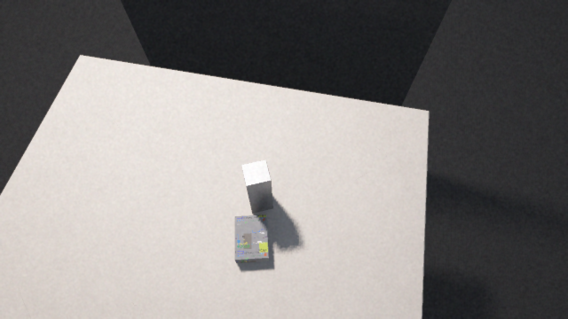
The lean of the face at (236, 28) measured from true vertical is 0°.
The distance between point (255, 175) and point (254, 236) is 5.1 inches.
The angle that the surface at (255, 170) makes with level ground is 0°.
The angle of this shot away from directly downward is 27°.
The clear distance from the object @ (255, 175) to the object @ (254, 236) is 0.5 inches.
